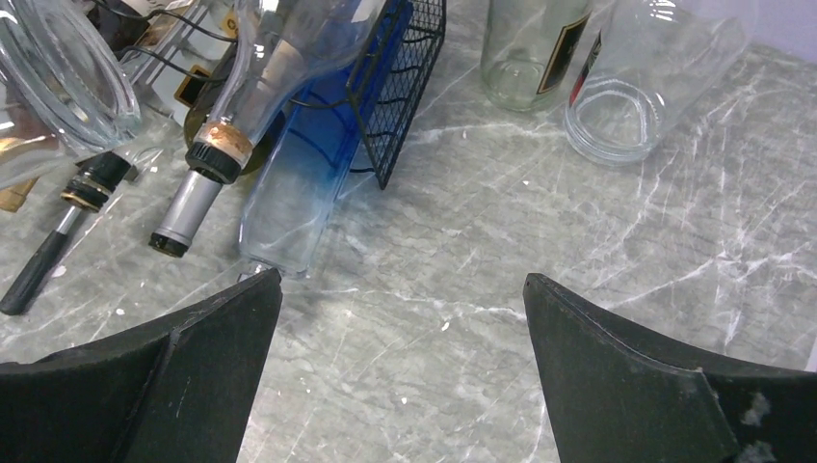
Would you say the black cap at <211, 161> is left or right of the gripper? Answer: left
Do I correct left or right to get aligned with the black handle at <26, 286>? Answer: left
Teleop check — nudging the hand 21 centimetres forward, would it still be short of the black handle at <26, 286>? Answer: nope
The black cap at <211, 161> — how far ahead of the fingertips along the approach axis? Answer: 8.9 centimetres
